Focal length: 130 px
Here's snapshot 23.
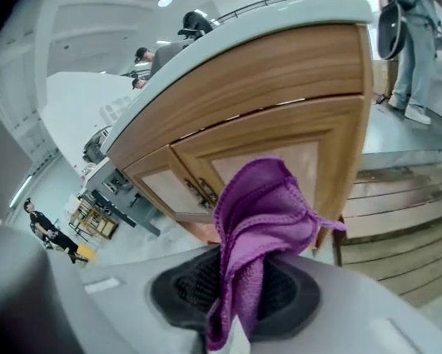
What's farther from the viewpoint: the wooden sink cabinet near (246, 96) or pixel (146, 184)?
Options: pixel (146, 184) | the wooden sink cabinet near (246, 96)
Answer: pixel (146, 184)
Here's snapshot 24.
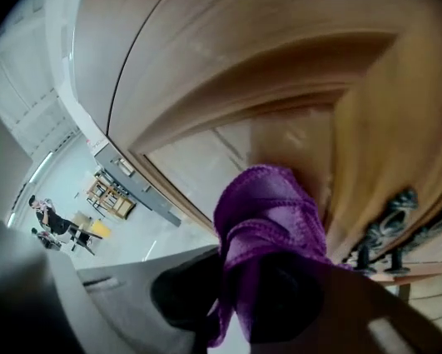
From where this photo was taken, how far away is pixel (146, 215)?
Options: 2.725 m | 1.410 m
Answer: 1.410 m
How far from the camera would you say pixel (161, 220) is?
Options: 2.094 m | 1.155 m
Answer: 1.155 m
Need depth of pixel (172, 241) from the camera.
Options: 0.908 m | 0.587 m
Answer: 0.908 m
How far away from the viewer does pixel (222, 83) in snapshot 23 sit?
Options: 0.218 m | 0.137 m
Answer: 0.137 m
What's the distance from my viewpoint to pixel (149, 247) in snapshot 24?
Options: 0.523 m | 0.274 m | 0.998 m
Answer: 0.998 m
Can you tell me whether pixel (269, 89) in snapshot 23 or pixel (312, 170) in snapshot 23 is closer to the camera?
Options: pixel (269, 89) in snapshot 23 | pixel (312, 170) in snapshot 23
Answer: pixel (269, 89) in snapshot 23
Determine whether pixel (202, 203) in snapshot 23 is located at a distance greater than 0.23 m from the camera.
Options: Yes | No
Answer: Yes
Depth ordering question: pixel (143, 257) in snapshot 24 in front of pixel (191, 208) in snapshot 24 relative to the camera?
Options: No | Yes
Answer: No
